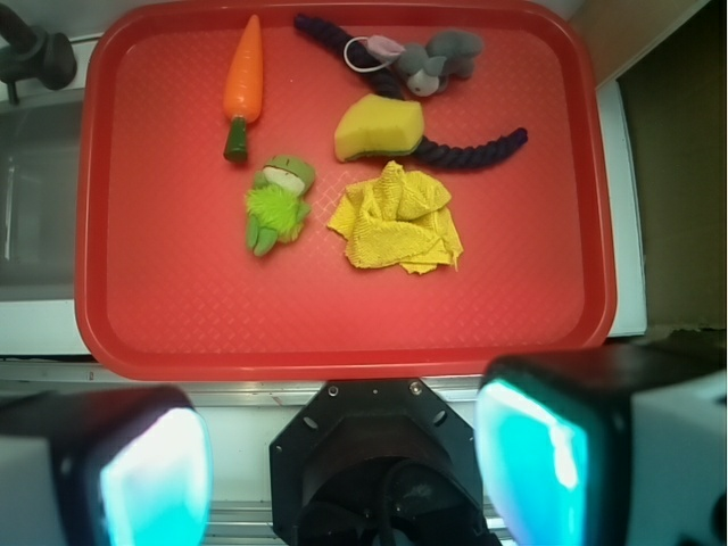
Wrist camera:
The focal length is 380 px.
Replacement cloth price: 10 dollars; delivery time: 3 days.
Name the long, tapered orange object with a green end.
A toy carrot
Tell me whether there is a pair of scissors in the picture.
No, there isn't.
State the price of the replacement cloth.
The replacement cloth costs 10 dollars.
Not the pixel distance, the real one: how far is the green plush toy at pixel (275, 205) from the pale-yellow sponge block at pixel (378, 126)? I need it in millimeters.
86
Checking: how far is the point at (223, 224) from my camera right now? I need it in millimeters.
285
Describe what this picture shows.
A red tray holds a toy carrot, a green doll, a grey plush animal, a dark rope, a yellow sponge and a crumpled yellow cloth, with two gripper fingers in view below.
